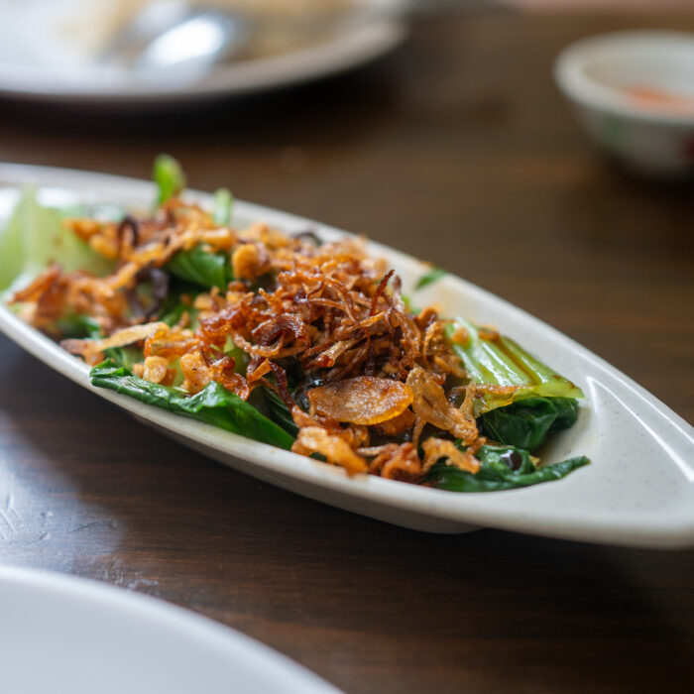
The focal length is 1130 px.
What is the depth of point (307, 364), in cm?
34.8
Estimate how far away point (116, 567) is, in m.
0.332
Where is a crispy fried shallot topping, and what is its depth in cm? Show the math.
Location: (280, 333)
Endpoints: (50, 266), (474, 420)
Size in pixels = sqrt((474 - 50)**2 + (420 - 266)**2) = 451 px
Physical size ~ 14.2 cm
Depth = focal length * physical size / size in pixels = 1130 * 14.2 / 451 = 35.6 cm
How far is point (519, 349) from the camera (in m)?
0.361
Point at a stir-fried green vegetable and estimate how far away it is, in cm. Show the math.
Location: (195, 404)
Endpoints: (92, 371), (292, 438)
Size in pixels = sqrt((292 - 92)**2 + (438 - 371)**2) = 211 px
Physical size ~ 6.2 cm
Depth = focal length * physical size / size in pixels = 1130 * 6.2 / 211 = 33.2 cm
